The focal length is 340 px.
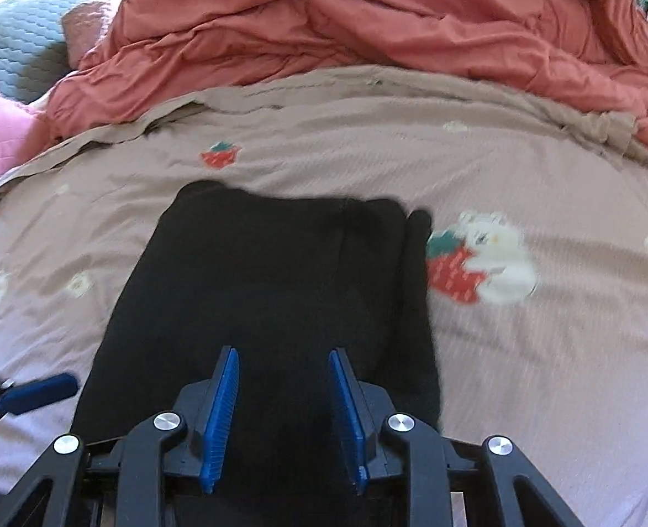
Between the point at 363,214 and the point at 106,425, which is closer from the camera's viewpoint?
the point at 106,425

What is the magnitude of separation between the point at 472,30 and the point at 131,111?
564mm

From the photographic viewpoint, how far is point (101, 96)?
0.48 metres

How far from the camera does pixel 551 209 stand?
9.87 inches

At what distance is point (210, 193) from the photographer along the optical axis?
0.836ft

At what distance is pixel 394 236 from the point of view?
7.99 inches

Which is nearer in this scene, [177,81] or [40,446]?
[40,446]

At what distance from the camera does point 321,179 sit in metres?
0.32

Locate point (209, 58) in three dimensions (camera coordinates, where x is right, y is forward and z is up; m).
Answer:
(-0.184, 0.476, 0.352)

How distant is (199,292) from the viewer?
7.45 inches

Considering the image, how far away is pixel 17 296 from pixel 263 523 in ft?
1.28

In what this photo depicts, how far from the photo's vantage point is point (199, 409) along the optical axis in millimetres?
80

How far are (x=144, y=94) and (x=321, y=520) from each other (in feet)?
2.05

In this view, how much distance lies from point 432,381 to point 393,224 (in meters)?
0.10

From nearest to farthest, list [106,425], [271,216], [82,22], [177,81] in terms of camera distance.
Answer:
[106,425] → [271,216] → [177,81] → [82,22]

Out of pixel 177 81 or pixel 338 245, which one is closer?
pixel 338 245

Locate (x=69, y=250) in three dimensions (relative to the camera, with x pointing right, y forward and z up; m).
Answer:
(-0.297, 0.316, 0.018)

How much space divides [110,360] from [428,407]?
17.1cm

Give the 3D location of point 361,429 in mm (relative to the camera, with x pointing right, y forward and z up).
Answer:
(10, 74, -40)

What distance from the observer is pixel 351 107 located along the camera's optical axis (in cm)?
39.3

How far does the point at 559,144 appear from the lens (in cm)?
32.8

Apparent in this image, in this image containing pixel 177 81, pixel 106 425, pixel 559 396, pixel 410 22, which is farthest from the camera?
pixel 177 81

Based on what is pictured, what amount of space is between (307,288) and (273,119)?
31.4 centimetres
